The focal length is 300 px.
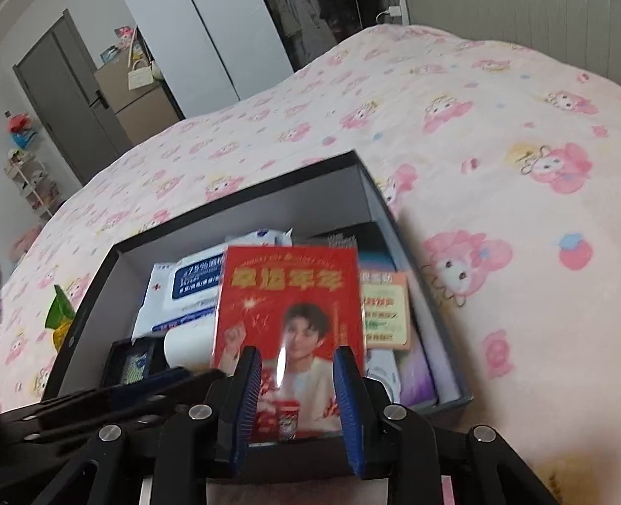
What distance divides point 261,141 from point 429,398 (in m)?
0.631

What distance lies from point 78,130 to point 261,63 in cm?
190.9

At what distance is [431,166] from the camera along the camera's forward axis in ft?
1.105

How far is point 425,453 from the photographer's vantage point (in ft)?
0.191

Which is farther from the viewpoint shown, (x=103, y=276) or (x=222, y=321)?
(x=103, y=276)

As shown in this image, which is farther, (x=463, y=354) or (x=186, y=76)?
(x=186, y=76)

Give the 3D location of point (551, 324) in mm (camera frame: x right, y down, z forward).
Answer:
(149, 40, 139)

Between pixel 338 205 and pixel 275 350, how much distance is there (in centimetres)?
17.4

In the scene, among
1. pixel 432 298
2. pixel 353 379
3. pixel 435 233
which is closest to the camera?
pixel 353 379

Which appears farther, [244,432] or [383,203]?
[383,203]

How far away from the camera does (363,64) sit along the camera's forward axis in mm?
767

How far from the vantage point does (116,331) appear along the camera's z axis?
27.4 centimetres

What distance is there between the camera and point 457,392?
10.2cm

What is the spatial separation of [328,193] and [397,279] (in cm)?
12.8

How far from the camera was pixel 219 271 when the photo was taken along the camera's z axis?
26.3 centimetres

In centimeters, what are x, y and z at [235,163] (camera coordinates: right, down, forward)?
(-15.5, -18.7, 60.6)

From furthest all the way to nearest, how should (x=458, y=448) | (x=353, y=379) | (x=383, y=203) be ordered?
(x=383, y=203), (x=353, y=379), (x=458, y=448)

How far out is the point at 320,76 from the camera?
0.913 m

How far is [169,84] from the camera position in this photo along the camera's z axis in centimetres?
160.7

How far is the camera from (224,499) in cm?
16.5

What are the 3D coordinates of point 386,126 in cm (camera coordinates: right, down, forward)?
(12.3, -20.3, 45.1)

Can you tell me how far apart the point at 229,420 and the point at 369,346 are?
12.0 cm

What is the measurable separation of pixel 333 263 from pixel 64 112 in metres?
3.143
